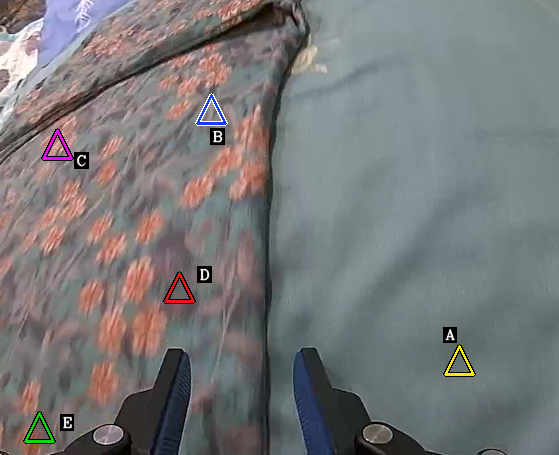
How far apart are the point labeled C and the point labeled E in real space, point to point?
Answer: It comes to 239 millimetres.
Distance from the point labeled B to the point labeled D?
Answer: Just about 112 millimetres.
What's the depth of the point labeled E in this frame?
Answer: Around 143 millimetres.
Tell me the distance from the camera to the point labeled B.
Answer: The camera is 218 millimetres from the point labeled B.
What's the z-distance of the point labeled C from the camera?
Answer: Estimated at 295 millimetres.
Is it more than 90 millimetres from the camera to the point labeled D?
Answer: yes
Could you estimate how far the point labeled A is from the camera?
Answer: Roughly 106 millimetres.
